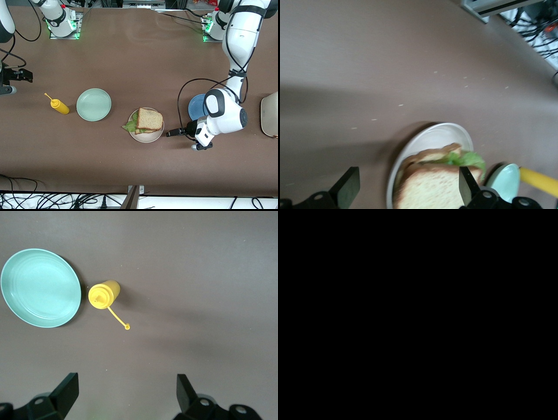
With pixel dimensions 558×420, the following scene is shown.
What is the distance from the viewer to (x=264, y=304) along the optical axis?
1.538 feet

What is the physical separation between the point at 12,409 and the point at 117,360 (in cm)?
40.5

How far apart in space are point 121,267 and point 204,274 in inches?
8.66

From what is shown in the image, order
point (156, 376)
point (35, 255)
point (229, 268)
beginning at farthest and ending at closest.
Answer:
point (156, 376), point (229, 268), point (35, 255)

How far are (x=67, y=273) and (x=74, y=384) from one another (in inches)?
13.86

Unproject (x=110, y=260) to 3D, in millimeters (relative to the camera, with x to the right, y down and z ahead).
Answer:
(-77, -142, 429)

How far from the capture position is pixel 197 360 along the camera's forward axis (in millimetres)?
514

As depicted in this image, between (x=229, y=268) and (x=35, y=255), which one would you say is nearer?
(x=35, y=255)

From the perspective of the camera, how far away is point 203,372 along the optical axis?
0.53m

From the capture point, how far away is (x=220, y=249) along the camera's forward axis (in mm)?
425

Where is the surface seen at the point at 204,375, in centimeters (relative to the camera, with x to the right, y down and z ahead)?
(20.5, 18.7, 53.0)

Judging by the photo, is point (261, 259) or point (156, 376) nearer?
point (261, 259)

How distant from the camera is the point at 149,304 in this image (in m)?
0.46

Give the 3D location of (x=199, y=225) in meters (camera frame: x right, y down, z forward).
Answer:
(0.146, -0.222, 0.409)

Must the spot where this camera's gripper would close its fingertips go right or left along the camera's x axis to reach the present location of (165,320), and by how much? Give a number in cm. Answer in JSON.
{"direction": "right", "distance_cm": 8.3}

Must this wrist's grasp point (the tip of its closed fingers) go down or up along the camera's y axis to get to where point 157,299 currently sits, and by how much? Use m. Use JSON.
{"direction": "up", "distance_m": 0.105}

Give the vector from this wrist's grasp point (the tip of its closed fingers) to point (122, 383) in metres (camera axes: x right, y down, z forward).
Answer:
(-0.045, 0.155, 0.371)

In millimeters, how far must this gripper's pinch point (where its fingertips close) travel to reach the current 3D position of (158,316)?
321

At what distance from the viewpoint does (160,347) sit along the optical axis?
50.0 cm

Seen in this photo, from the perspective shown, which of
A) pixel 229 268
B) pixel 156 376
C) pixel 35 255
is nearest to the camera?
pixel 35 255

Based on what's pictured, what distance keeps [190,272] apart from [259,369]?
0.39 m

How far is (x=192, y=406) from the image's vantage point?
10.1 cm

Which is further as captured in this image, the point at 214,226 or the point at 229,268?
the point at 229,268

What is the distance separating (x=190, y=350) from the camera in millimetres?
504

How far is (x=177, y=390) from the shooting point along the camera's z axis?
0.470 feet

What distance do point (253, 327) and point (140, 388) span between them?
0.39m
